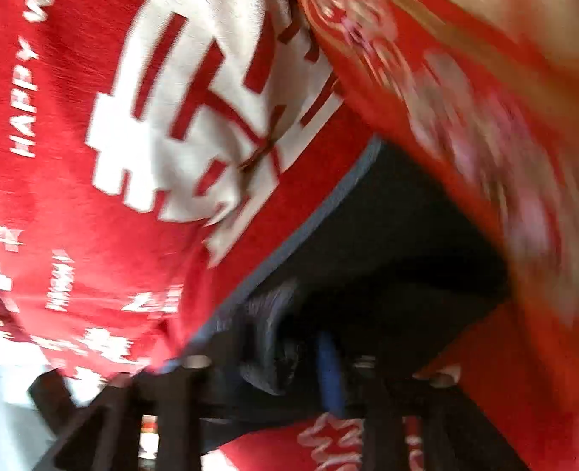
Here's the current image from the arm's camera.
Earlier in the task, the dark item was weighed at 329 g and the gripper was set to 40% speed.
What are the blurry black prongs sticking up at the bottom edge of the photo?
The gripper's jaws
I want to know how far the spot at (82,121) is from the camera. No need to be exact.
The depth of the spot at (82,121) is 8 in.
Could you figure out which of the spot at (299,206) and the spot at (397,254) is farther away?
Seen from the camera, of the spot at (299,206) and the spot at (397,254) the further one is the spot at (299,206).
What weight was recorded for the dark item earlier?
329 g
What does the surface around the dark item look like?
It is mostly red, with white printed writing on it.
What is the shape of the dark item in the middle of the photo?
Irregular, with an angular top corner
